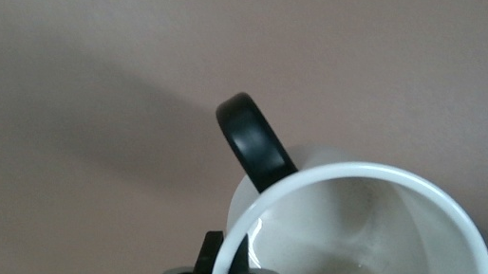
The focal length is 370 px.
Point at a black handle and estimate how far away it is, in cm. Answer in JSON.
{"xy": [251, 137], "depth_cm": 13.3}
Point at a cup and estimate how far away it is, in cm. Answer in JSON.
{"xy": [368, 247], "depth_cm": 20.0}
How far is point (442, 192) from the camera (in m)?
0.126
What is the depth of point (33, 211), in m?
0.398
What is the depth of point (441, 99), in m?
0.369
